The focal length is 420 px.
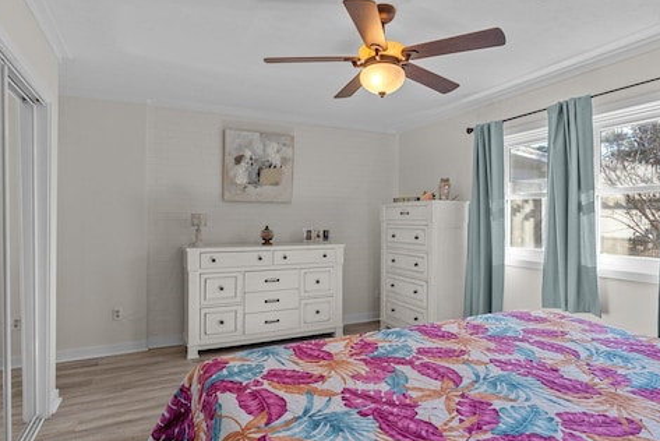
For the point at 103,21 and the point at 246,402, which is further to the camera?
the point at 103,21

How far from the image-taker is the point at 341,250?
450 centimetres

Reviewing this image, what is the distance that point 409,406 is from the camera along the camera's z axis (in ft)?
4.18

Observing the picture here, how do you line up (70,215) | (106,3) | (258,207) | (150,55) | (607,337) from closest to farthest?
1. (607,337)
2. (106,3)
3. (150,55)
4. (70,215)
5. (258,207)

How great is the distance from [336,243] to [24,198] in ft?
10.2

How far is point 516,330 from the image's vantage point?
213 centimetres

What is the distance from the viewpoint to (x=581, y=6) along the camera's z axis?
2255mm

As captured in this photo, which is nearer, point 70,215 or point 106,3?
point 106,3

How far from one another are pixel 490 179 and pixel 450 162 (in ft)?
2.44

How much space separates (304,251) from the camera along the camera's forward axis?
4334mm

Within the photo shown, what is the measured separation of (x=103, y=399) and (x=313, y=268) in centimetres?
209

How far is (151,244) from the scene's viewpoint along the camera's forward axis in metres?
4.22

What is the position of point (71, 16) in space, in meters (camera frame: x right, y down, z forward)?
(-1.49, -1.18, 2.50)

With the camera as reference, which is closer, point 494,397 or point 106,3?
point 494,397

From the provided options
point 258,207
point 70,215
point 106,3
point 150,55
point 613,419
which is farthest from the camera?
point 258,207

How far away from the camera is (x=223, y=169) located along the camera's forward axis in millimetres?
4481

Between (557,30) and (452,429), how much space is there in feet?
8.15

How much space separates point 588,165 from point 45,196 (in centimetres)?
365

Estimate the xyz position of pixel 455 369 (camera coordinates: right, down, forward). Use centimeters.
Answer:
(48, 56, 159)

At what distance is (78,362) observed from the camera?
3809mm

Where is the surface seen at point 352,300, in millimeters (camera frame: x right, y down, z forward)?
(284, 982, 5177)

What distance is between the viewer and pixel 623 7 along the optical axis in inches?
88.7

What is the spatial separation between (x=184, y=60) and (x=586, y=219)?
3.15 m
